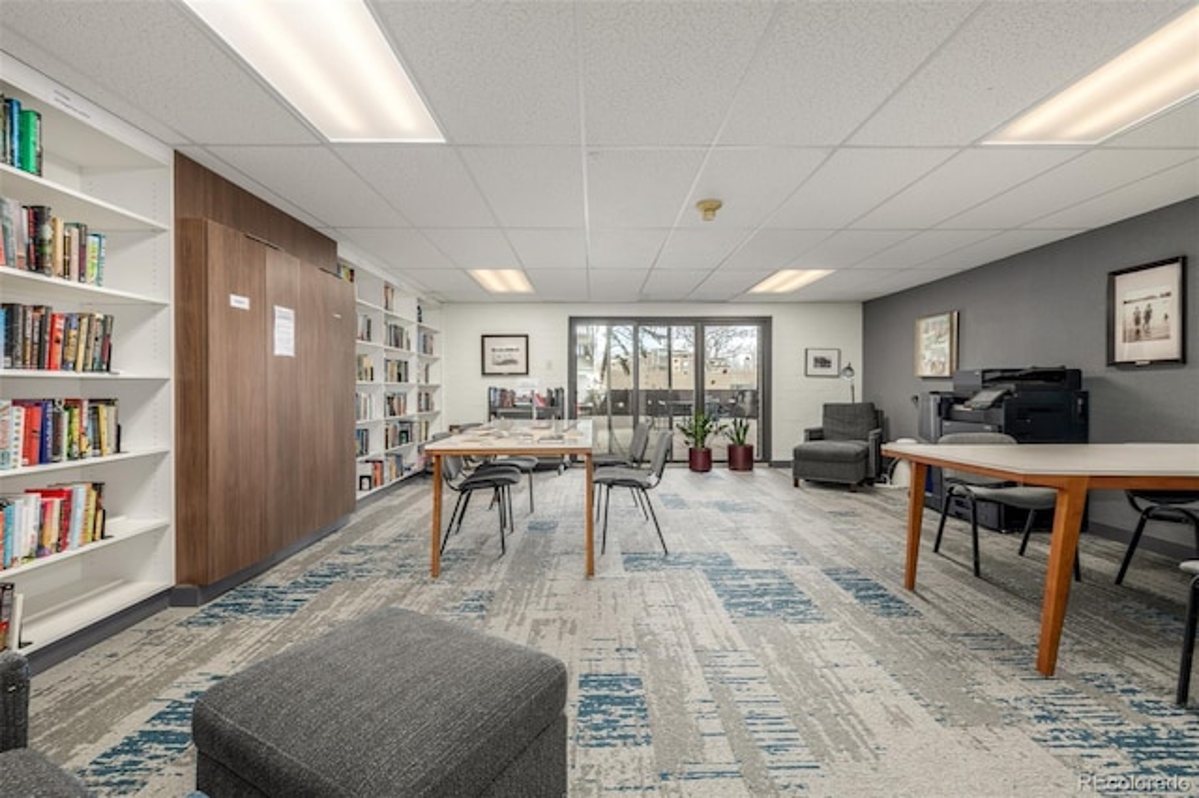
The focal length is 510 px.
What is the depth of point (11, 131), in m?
2.07
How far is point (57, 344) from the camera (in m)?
2.24
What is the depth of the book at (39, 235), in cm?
217.0
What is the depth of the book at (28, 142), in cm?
213.3
